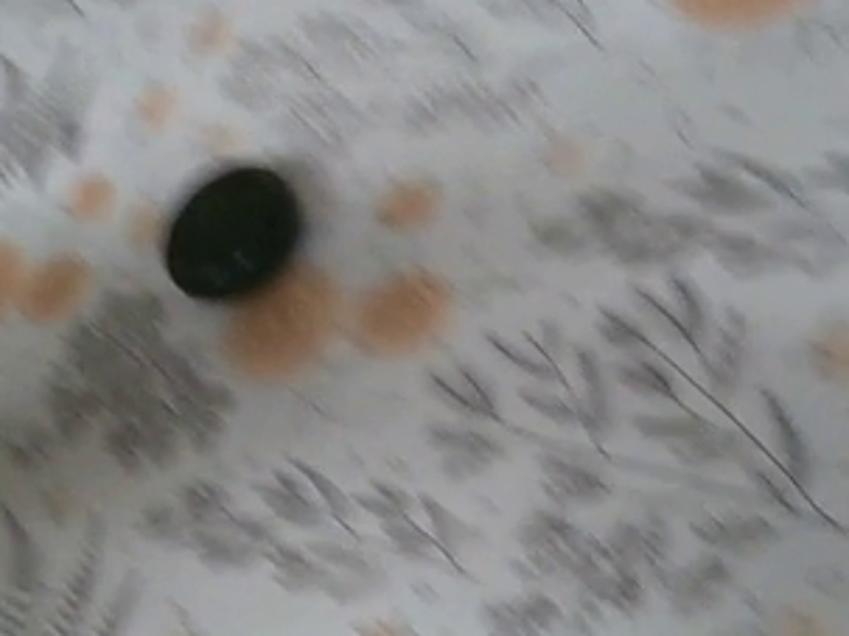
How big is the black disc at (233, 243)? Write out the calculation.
True span ≈ 4.3 cm
Edges: (233, 169), (233, 298)
Span in pixels = 298 − 169 = 129 px
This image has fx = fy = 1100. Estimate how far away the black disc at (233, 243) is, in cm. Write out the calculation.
Distance = focal length × true span ÷ span in pixels = 1100 × 4.3 ÷ 129 = 36.7 cm
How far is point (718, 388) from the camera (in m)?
0.266
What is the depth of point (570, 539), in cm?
26.8
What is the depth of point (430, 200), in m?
0.335
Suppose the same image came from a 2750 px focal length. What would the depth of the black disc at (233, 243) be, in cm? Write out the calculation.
Distance = focal length × true span ÷ span in pixels = 2750 × 4.3 ÷ 129 = 91.7 cm
